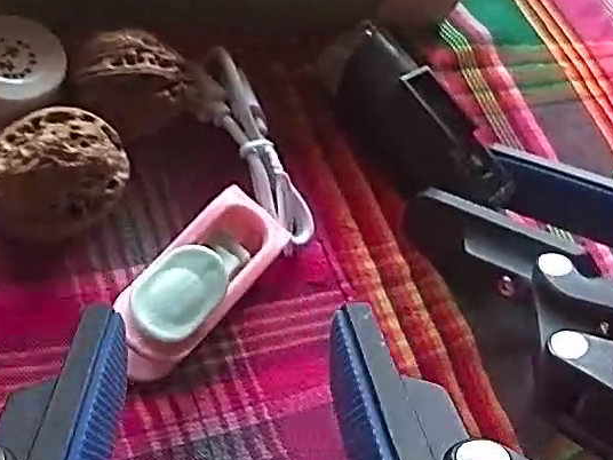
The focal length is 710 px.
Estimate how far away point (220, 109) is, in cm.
17.9
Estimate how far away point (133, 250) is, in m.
0.159
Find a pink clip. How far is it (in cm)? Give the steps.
Pixel: (235, 237)
Endpoints: (158, 256), (222, 316)
Span in the image = √((222 − 158)² + (316 − 256)²) = 88 px
Physical span ≈ 1.8 cm
Distance from the camera = focal length × physical span / span in the image = 710 × 1.8 / 88 = 14.5 cm
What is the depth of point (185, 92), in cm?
16.8
